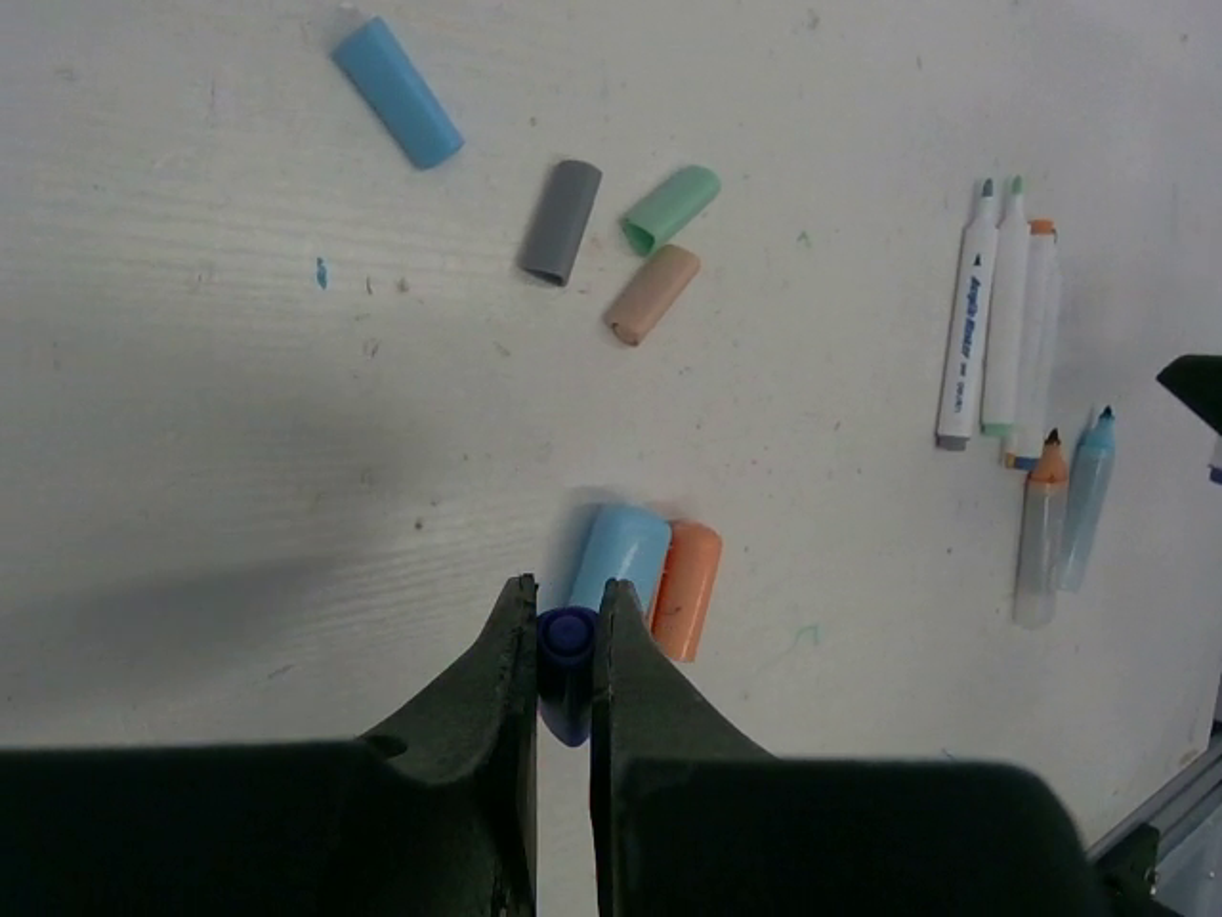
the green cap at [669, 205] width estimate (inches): 0.5
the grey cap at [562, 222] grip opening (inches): 0.5
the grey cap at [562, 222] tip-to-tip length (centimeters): 3.1
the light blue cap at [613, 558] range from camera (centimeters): 20.5
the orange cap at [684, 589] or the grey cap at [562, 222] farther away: orange cap
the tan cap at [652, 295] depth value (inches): 8.2
